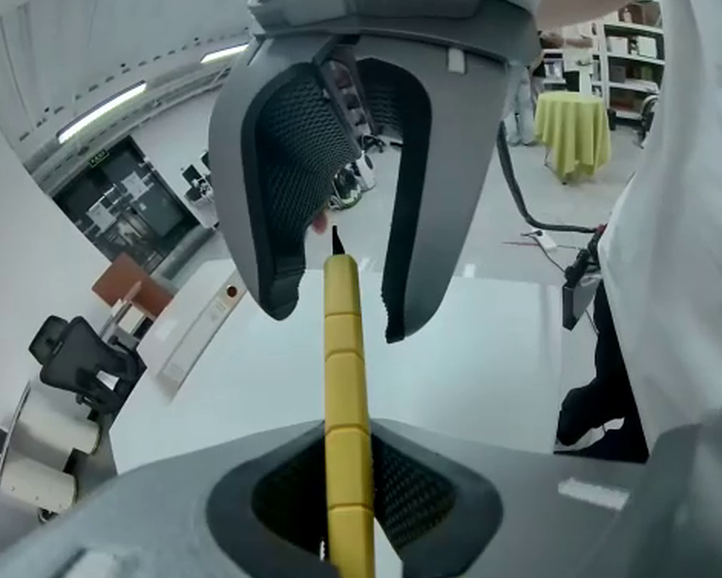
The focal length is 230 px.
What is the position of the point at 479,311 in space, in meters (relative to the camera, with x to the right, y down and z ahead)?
(0.142, 0.026, 0.264)

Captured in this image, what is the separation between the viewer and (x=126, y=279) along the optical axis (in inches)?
58.83

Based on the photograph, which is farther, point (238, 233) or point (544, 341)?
point (544, 341)

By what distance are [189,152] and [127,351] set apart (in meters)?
4.244

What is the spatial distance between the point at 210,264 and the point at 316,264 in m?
1.348

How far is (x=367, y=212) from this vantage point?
2.231 metres

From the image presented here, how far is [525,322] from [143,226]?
5.292m

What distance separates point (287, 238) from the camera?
0.104m

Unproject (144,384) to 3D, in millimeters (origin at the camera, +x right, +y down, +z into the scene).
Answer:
(-546, 236, 414)

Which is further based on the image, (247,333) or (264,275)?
(247,333)

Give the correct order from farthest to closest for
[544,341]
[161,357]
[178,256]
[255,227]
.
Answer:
[178,256] → [161,357] → [544,341] → [255,227]

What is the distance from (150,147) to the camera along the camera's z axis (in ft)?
9.612

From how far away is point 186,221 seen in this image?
391.6 cm

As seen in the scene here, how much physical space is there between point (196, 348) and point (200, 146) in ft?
17.617

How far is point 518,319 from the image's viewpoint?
9.35 inches

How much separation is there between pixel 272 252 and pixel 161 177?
209.73 inches

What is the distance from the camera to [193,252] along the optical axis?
147.03 inches

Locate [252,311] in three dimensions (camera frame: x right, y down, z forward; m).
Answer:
(-0.221, 0.045, 0.436)

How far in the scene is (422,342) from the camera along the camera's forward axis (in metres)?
0.265

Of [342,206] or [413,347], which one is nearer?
[413,347]

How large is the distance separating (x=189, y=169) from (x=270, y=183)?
4.753 meters

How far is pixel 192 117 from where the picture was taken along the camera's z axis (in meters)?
3.402

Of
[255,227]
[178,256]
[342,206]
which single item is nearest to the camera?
[255,227]
